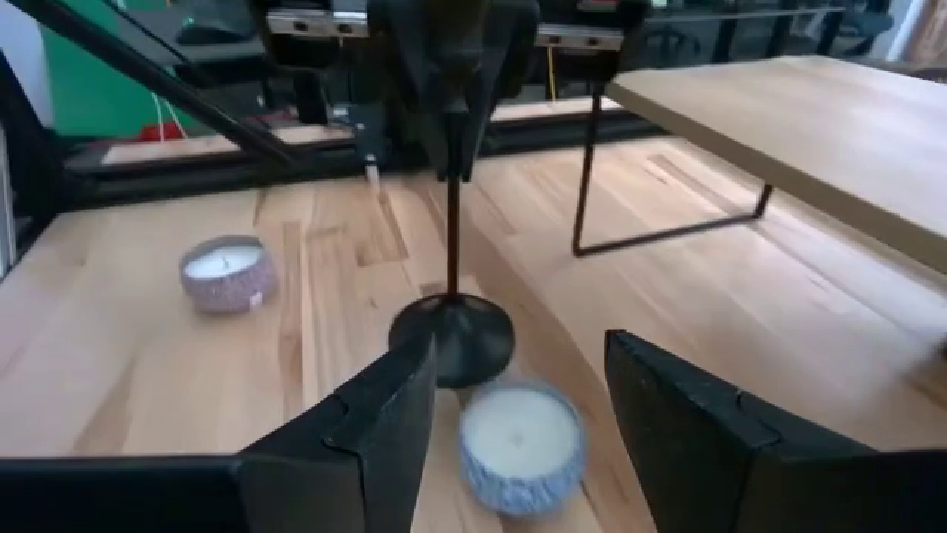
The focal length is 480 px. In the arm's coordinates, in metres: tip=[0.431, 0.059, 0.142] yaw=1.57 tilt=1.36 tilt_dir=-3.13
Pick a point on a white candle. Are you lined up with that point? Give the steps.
White candle: pixel (228, 259)
Where the gripper would land if it went straight down: below the image
Error right in the image ≈ -0.203 m
Error up in the image ≈ 0.214 m
Image right, in the arm's axes = (cos(yaw), sin(yaw)) = (cos(1.57), sin(1.57)) = (0.001, 1.000)
Image up, in the arm's axes = (-sin(yaw), cos(yaw)) = (-1.000, 0.001)
Move = error right × image right + error up × image up = -0.203 × (0.001, 1.000) + 0.214 × (-1.000, 0.001) = (-0.214, -0.203) m
Goal = tip + move = (0.431, 0.059) + (-0.214, -0.203) = (0.217, -0.144) m
Length of the move = √((-0.214)² + (-0.203)²) = 0.295 m
Lined up (within 0.02 m)? 0.295 ≥ 0.02, so no
